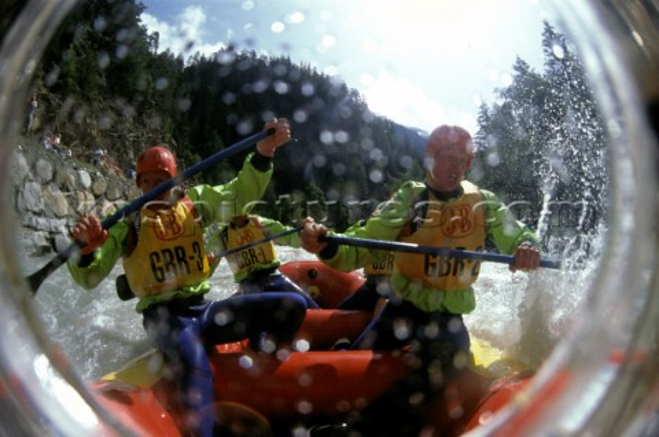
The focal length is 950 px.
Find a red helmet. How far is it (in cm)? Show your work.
Location: (449, 140)
Edges: (429, 140), (470, 139)
Size in the image = √((470 - 429)² + (140 - 139)²) = 41 px
Physical size ≈ 18.3 cm
Depth = focal length · physical size / size in the image = 950 · 18.3 / 41 = 424.0 cm
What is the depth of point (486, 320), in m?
6.324
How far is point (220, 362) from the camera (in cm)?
555.2
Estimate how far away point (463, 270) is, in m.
5.489
